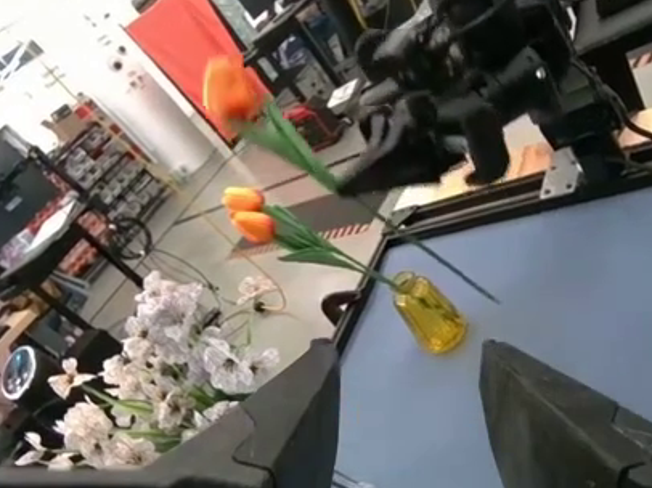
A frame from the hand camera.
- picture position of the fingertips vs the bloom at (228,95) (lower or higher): Lower.
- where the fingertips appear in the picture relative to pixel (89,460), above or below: Above.
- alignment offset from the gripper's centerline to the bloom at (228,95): 10.3 centimeters to the left, 4.7 centimeters up.
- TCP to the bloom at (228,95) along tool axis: 27.3 centimeters.
